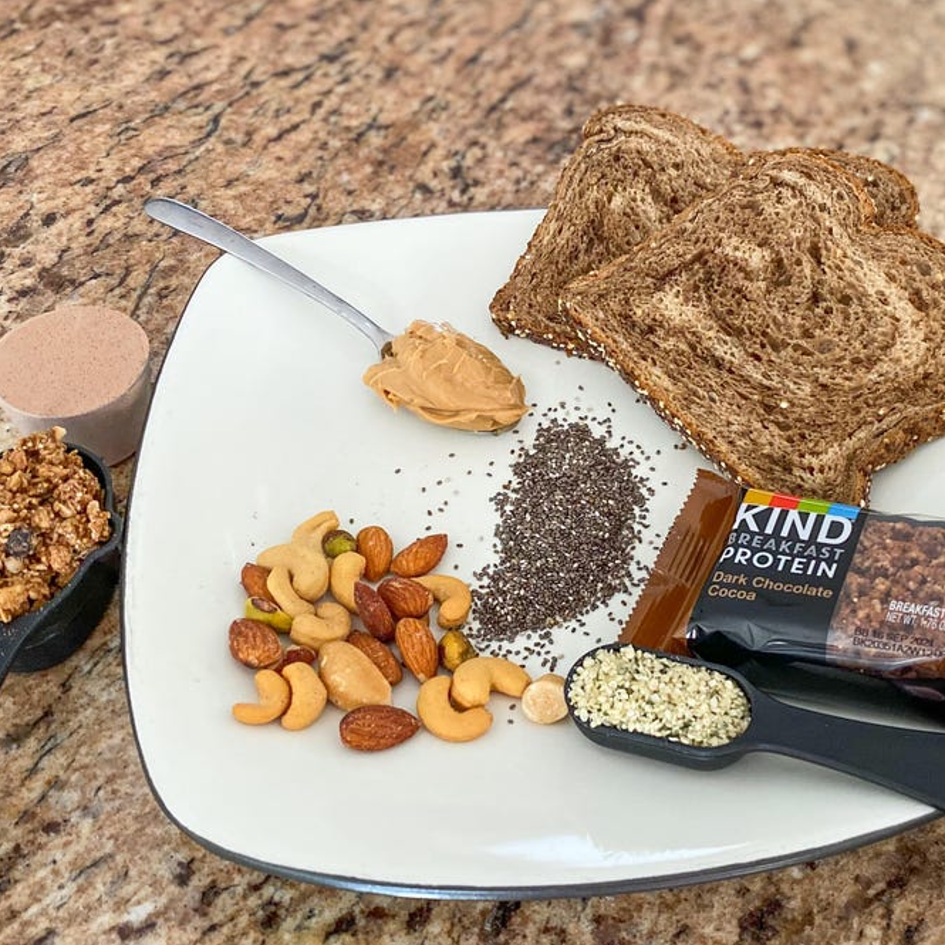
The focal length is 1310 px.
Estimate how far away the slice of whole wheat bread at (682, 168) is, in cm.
51.3
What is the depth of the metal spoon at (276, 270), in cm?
47.8
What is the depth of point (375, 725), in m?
0.370
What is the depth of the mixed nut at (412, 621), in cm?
39.3
